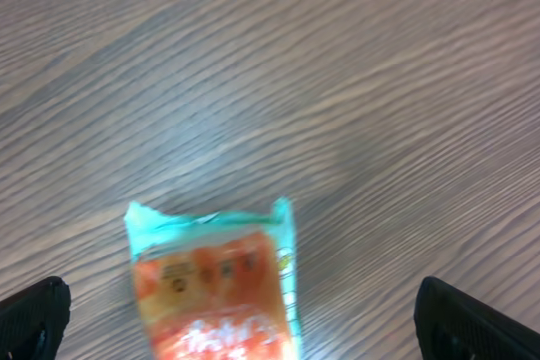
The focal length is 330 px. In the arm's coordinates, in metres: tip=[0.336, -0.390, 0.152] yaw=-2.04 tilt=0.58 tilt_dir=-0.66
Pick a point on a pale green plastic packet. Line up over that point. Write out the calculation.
Pale green plastic packet: at (155, 229)
Going straight down, the gripper lands at: (228, 281)
Error right in the image ≈ -0.043 m
Error up in the image ≈ 0.013 m
Image right, in the arm's axes = (cos(yaw), sin(yaw)) = (cos(-2.04), sin(-2.04)) = (-0.452, -0.892)
Image up, in the arm's axes = (-sin(yaw), cos(yaw)) = (0.892, -0.452)
Move = error right × image right + error up × image up = -0.043 × (-0.452, -0.892) + 0.013 × (0.892, -0.452) = (0.031, 0.032) m
Goal = tip + move = (0.336, -0.390) + (0.031, 0.032) = (0.367, -0.358) m
Length of the move = √(0.031² + 0.032²) = 0.045 m
Lined up before moving (within 0.02 m)? 0.045 ≥ 0.02, so no
